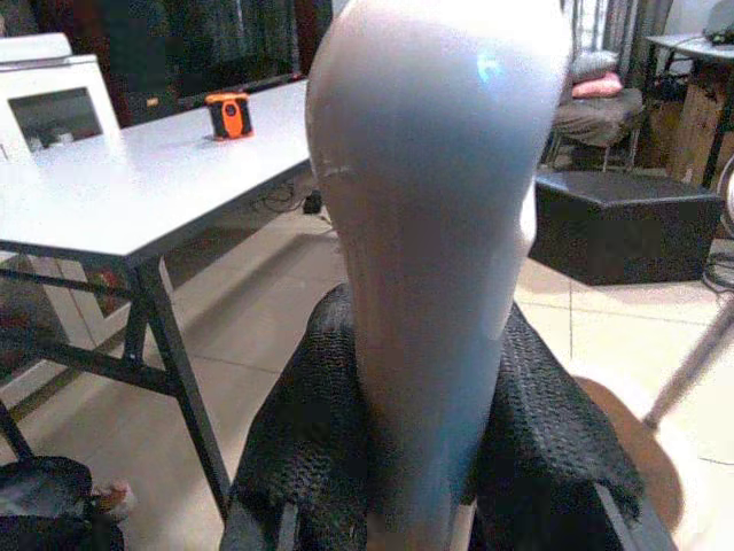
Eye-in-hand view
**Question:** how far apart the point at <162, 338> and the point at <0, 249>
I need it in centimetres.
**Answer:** That's roughly 19.1 centimetres.

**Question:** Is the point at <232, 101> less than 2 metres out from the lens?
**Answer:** Yep

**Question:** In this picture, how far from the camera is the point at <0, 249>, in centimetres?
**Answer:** I'd estimate 50.3 centimetres.

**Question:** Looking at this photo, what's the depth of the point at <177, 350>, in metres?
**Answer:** 0.556 metres from the camera.

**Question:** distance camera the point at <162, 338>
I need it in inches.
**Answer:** Depth: 21.1 inches.

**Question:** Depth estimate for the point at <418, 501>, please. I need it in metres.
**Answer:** I'd estimate 0.066 metres.

